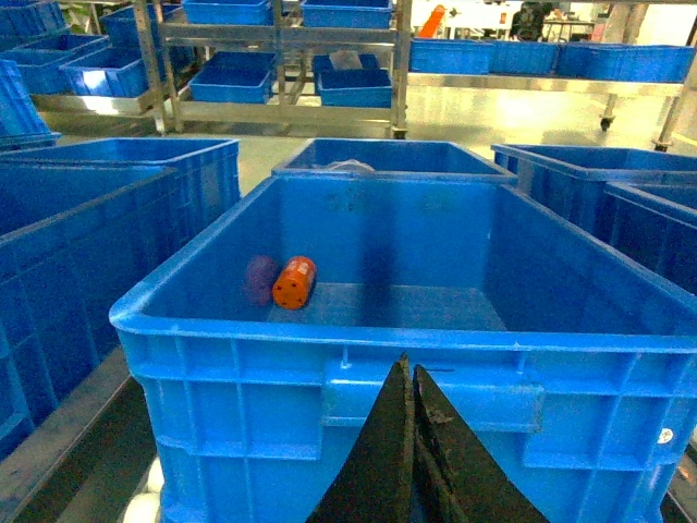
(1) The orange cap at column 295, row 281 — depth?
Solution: 21.1 inches.
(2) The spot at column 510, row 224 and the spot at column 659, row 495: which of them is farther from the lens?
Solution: The spot at column 510, row 224 is further.
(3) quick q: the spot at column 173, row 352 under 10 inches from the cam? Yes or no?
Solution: Yes
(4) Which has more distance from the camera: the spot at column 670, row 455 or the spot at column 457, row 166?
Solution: It would be the spot at column 457, row 166.
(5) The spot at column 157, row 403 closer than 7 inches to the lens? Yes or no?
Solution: No
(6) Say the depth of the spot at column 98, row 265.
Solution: It's roughly 17.0 inches from the lens.
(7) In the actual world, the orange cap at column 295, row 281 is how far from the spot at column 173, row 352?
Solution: Estimated: 12.9 inches.
